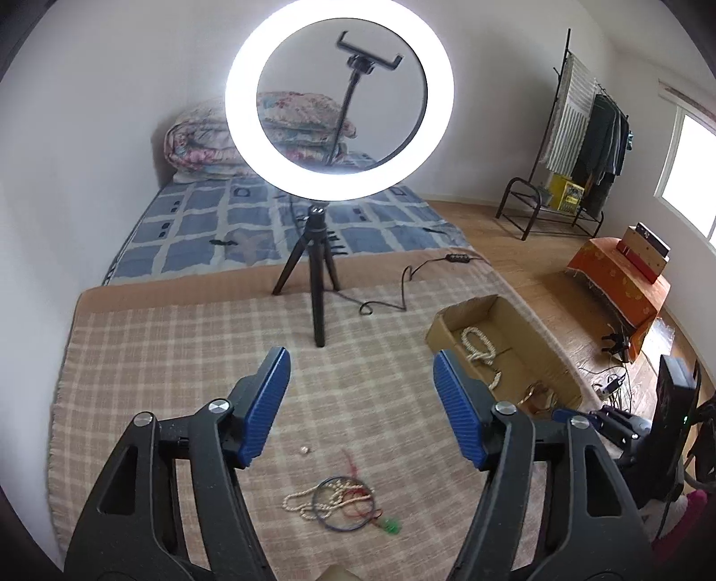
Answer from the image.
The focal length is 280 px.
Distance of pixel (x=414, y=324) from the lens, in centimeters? 47.3 cm
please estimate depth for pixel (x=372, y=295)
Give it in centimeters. 51.5 cm
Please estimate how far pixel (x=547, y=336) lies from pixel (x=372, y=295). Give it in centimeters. 38.5 cm
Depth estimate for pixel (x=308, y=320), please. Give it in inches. 17.5 in
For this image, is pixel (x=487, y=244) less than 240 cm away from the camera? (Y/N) Y
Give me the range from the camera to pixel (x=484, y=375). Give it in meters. 0.394 m
